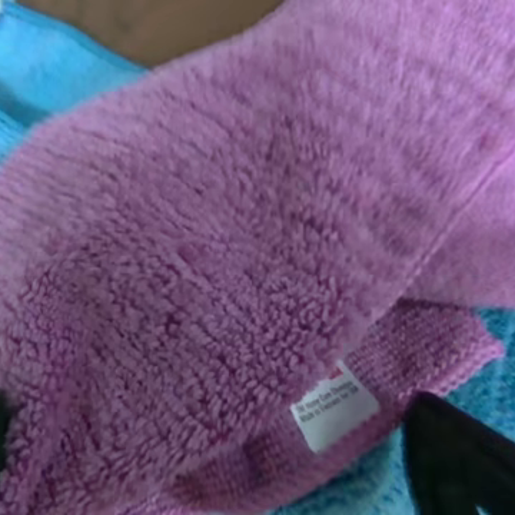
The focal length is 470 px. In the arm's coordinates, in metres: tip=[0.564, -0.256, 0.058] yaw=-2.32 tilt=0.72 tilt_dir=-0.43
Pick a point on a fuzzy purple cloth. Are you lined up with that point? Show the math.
Fuzzy purple cloth: pixel (229, 228)
Going straight down, the gripper lands at: (200, 425)
Error right in the picture ≈ 0.008 m
Error up in the picture ≈ 0.039 m
Picture right, in the arm's axes = (cos(yaw), sin(yaw)) = (cos(-2.32), sin(-2.32)) = (-0.681, -0.732)
Picture up, in the arm's axes = (-sin(yaw), cos(yaw)) = (0.732, -0.681)
Move = error right × picture right + error up × picture up = 0.008 × (-0.681, -0.732) + 0.039 × (0.732, -0.681) = (0.023, -0.032) m
New position = tip + move = (0.564, -0.256) + (0.023, -0.032) = (0.587, -0.288) m
Distance to move = √(0.023² + (-0.032)²) = 0.039 m
Lined up (within 0.02 m)? 0.039 ≥ 0.02, so no
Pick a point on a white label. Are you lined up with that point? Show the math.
White label: pixel (338, 405)
Going straight down, the gripper lands at: (200, 425)
Error right in the picture ≈ 0.028 m
Error up in the picture ≈ 0.004 m
Picture right, in the arm's axes = (cos(yaw), sin(yaw)) = (cos(-2.32), sin(-2.32)) = (-0.681, -0.732)
Picture up, in the arm's axes = (-sin(yaw), cos(yaw)) = (0.732, -0.681)
Move = error right × picture right + error up × picture up = 0.028 × (-0.681, -0.732) + 0.004 × (0.732, -0.681) = (-0.016, -0.023) m
New position = tip + move = (0.564, -0.256) + (-0.016, -0.023) = (0.548, -0.279) m
Distance to move = √((-0.016)² + (-0.023)²) = 0.028 m
Lined up (within 0.02 m)? 0.028 ≥ 0.02, so no
